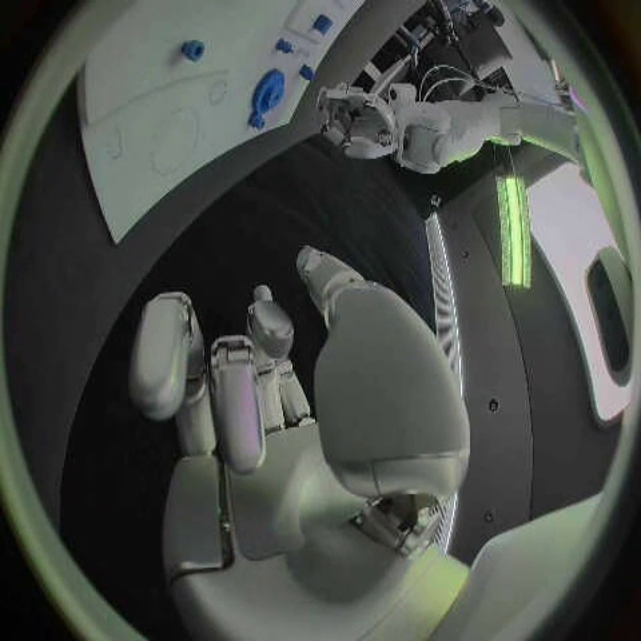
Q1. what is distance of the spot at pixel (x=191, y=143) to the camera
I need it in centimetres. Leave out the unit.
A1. 13.8

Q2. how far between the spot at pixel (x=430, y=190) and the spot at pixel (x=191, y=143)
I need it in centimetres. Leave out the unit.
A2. 290.7

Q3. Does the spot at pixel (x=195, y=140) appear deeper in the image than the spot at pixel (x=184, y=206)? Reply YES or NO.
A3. NO

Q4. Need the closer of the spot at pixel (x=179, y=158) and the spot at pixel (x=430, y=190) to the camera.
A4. spot at pixel (x=179, y=158)

